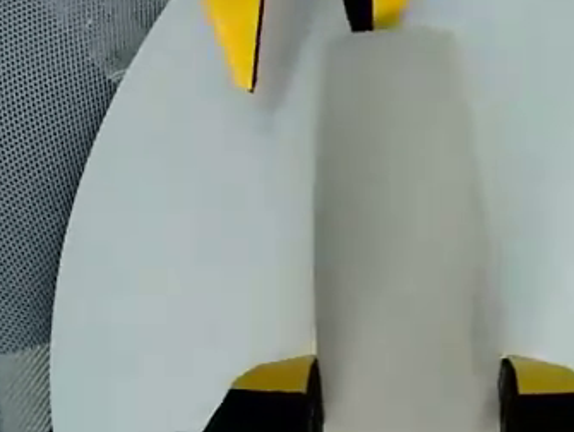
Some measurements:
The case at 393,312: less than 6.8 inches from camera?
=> Yes
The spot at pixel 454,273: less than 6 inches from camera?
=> Yes
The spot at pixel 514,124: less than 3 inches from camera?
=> No
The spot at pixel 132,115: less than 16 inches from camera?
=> Yes
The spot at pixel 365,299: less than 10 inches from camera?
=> Yes
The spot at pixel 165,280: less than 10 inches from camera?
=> Yes
